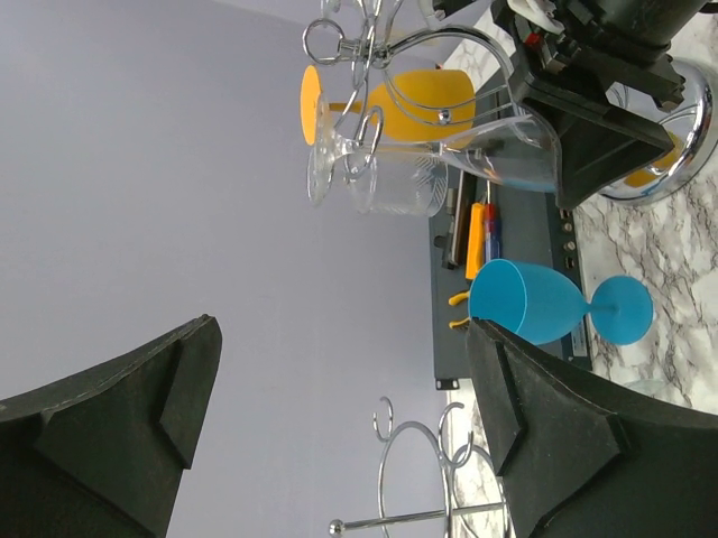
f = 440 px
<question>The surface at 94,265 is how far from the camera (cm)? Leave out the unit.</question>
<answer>63.6</answer>
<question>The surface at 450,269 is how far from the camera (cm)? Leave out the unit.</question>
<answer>70.9</answer>
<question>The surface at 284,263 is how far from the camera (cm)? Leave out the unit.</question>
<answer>73.6</answer>
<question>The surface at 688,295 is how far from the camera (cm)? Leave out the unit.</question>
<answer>40.7</answer>
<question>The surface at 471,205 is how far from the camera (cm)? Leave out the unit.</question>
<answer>67.5</answer>
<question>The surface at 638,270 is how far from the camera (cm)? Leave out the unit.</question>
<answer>45.7</answer>
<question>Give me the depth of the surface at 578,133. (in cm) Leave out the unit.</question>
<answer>25.4</answer>
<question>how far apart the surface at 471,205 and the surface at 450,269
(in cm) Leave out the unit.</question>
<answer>10.7</answer>
